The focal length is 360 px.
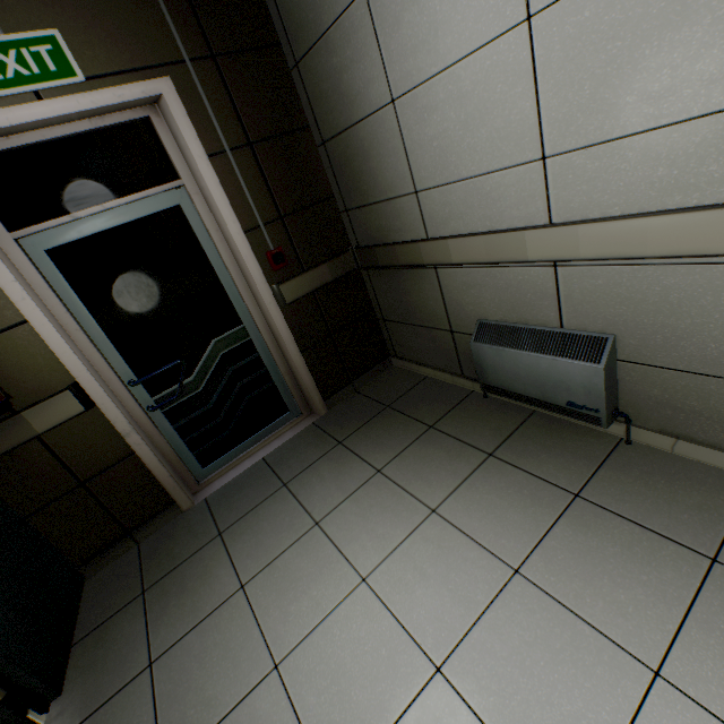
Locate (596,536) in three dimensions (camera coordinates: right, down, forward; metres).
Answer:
(1.02, 0.76, 1.58)

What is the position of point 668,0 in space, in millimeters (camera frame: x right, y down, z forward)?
(915, -1081, 1083)

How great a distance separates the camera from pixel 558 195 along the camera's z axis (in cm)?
160

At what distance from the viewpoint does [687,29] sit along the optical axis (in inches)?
42.6

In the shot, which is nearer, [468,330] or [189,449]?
[468,330]

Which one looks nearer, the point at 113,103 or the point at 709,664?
the point at 709,664

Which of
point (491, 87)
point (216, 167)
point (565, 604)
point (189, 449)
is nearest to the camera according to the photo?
point (565, 604)

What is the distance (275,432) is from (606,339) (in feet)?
8.20

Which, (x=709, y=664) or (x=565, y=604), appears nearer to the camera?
(x=709, y=664)

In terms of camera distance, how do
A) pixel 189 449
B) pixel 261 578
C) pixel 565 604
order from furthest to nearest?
pixel 189 449, pixel 261 578, pixel 565 604

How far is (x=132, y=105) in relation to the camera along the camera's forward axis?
2150mm

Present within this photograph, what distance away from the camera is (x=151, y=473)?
8.32 feet

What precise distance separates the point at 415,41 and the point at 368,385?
2.42m

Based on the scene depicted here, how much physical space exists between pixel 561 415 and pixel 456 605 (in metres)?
1.28

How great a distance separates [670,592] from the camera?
52.3 inches

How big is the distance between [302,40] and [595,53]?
6.08 feet

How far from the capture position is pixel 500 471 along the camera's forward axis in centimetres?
205

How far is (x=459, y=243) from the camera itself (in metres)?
2.11

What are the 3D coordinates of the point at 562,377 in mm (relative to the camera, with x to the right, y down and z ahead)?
(1064, 81, 1919)

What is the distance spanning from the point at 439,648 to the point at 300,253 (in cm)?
255

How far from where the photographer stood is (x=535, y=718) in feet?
3.84

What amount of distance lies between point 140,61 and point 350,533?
116 inches

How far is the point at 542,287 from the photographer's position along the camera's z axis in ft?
6.22
